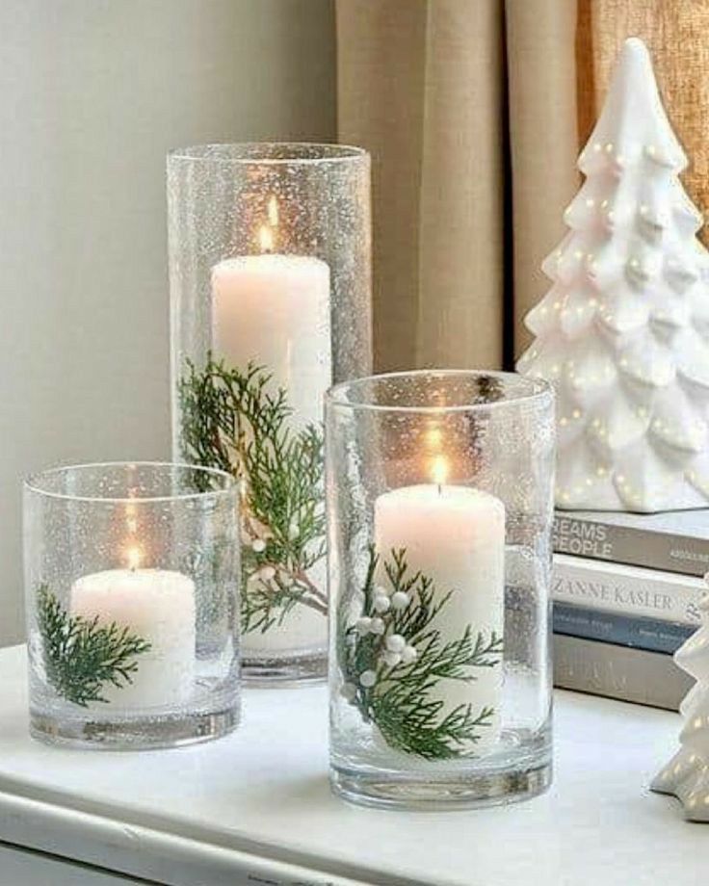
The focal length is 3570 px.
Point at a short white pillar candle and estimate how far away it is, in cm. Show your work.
Position in the image: (459, 570)
Edges: (431, 483), (496, 742)
Apparent span = √((496 - 431)² + (742 - 483)²) = 267 px
Physical span ≈ 14.2 cm
Distance = focal length × physical span / apparent span = 3570 × 14.2 / 267 = 189.9 cm
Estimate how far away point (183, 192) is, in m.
2.145
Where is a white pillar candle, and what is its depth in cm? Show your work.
Position in the image: (296, 363)
Edges: (270, 253), (301, 646)
Apparent span = √((301 - 270)² + (646 - 253)²) = 394 px
Physical span ≈ 23.4 cm
Distance = focal length × physical span / apparent span = 3570 × 23.4 / 394 = 212.0 cm
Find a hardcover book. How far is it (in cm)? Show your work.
Position in the image: (618, 672)
Edges: (554, 657), (689, 689)
Apparent span = √((689 - 554)² + (689 - 657)²) = 139 px
Physical span ≈ 8.2 cm
Distance = focal length × physical span / apparent span = 3570 × 8.2 / 139 = 210.6 cm
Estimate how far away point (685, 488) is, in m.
2.165
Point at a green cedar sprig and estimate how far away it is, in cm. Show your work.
Position in the image: (265, 480)
Edges: (221, 360), (298, 605)
Apparent span = √((298 - 221)² + (605 - 360)²) = 257 px
Physical span ≈ 15.3 cm
Distance = focal length × physical span / apparent span = 3570 × 15.3 / 257 = 212.5 cm
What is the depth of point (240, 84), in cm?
261.6
